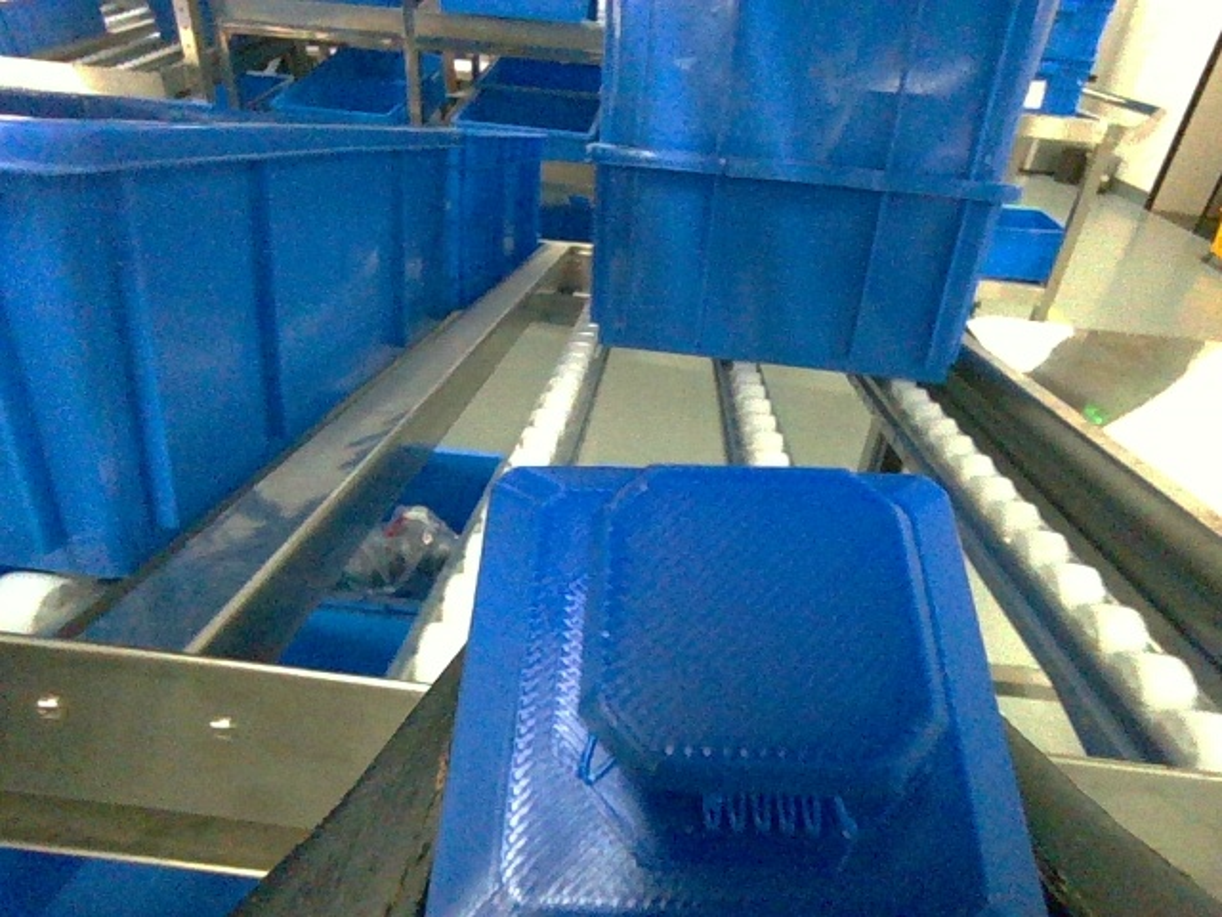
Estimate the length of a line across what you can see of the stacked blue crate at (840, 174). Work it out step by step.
True span ≈ 33.7 cm
Edge pixels: (590, 147), (1014, 193)
Apparent span = √((1014 − 590)² + (193 − 147)²) = 426 px
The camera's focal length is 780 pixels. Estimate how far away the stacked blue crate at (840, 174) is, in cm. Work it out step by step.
Distance = focal length × true span ÷ apparent span = 780 × 33.7 ÷ 426 = 61.7 cm
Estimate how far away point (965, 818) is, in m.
0.060
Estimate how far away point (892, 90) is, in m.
0.591
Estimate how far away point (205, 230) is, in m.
0.325
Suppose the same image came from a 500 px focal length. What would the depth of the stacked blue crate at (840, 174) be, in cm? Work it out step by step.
Distance = focal length × true span ÷ apparent span = 500 × 33.7 ÷ 426 = 39.6 cm
